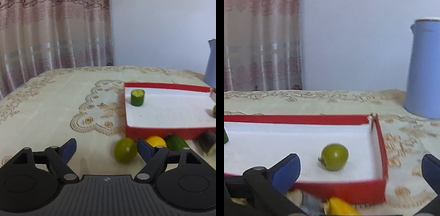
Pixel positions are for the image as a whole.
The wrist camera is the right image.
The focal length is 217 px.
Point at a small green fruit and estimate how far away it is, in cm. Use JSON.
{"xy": [335, 156], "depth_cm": 26.6}
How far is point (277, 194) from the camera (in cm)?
6.9
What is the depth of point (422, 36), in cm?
46.3
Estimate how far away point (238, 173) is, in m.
0.25
